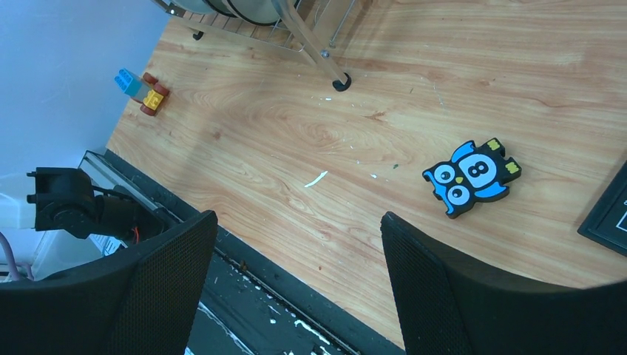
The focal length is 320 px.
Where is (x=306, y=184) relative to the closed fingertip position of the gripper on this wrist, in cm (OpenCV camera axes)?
(0.1, -0.9, 23.6)

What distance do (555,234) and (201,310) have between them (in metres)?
0.387

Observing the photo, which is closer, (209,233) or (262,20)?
(209,233)

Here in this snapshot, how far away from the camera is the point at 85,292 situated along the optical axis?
2.49 inches

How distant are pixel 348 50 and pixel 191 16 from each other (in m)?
0.353

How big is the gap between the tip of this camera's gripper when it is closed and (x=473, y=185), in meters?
0.189

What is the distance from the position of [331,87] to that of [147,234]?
371mm

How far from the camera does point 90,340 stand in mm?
65

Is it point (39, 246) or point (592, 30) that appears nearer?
point (592, 30)

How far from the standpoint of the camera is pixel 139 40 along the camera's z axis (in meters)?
0.734

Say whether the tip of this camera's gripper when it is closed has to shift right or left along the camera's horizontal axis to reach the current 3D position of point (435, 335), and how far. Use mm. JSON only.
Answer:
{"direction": "right", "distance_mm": 39}

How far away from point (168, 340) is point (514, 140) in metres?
0.301

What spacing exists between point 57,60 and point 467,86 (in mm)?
760

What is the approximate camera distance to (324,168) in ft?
1.239

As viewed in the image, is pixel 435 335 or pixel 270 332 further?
pixel 270 332

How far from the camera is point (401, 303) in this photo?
117mm

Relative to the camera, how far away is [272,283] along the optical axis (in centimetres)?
37.2

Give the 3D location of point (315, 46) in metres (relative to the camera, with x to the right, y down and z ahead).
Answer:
(0.005, -0.137, 0.336)

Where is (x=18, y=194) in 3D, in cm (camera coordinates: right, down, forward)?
(-37.2, 2.4, 40.1)

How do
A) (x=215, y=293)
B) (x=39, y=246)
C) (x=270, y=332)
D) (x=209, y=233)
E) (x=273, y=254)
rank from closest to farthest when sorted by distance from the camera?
(x=209, y=233)
(x=270, y=332)
(x=273, y=254)
(x=215, y=293)
(x=39, y=246)

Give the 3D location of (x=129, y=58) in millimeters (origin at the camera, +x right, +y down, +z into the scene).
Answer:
(-421, -271, 731)

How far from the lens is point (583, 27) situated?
278 mm

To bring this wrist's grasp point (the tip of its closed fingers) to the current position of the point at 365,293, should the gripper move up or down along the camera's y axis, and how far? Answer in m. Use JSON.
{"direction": "down", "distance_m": 0.095}

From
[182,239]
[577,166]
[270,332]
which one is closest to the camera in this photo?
[182,239]

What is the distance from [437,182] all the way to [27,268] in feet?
2.869

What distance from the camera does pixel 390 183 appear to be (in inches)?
12.96

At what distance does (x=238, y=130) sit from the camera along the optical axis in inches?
18.87
